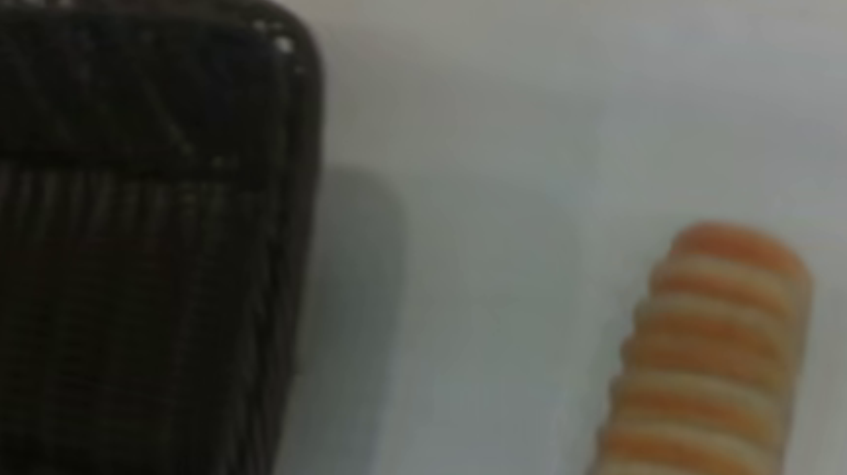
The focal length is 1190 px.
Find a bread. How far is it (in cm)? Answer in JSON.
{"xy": [691, 440], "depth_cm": 39.1}
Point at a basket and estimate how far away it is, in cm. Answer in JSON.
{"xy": [122, 129], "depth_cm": 46.6}
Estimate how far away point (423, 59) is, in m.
0.52
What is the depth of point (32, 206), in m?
0.49
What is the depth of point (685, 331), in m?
0.41
